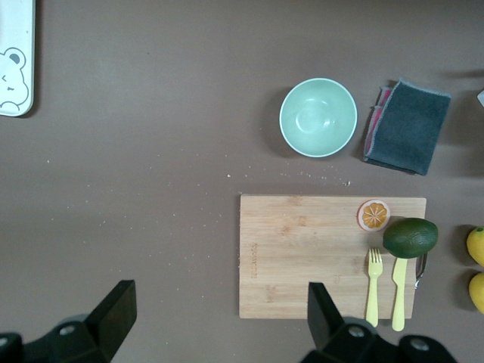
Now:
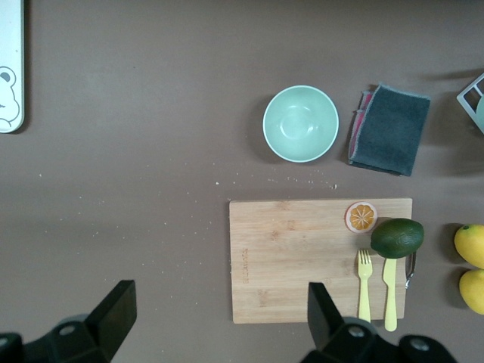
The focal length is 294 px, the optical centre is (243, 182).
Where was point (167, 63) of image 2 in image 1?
[182, 50]
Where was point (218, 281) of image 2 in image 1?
[226, 275]
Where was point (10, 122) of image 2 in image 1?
[18, 105]
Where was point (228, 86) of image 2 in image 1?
[243, 76]
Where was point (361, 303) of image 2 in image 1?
[370, 302]
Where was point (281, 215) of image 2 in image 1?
[293, 211]
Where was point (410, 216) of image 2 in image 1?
[423, 216]
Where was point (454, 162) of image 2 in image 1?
[470, 163]
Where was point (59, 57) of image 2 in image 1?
[71, 40]
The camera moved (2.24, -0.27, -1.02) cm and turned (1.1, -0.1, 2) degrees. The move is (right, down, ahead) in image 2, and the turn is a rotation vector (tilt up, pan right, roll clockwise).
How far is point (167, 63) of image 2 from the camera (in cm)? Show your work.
Same point in image 1: (182, 50)
Lens distortion: small
Without the rotation = (182, 50) rotated by (-1.1, 0.1, -2) degrees = (179, 59)
Disparity in x = 179 - 167 = 12 px
Pixels from centre = 179 - 243 = -64 px
Depth = (focal length * move right - pixels from centre * move ahead) / disparity = (294 * 2.24 - (-64) * (-1.02)) / 12 = (658.56 - 65.28) / 12 = 593.28 / 12 = 49.4 cm
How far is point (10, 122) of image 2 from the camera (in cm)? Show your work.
Same point in image 1: (18, 105)
Lens distortion: small
Without the rotation = (18, 105) rotated by (-1.1, 0.1, -2) degrees = (17, 119)
Disparity in x = 17 - 10 = 7 px, too small to triangulate
Estimated depth: about 50.8 cm
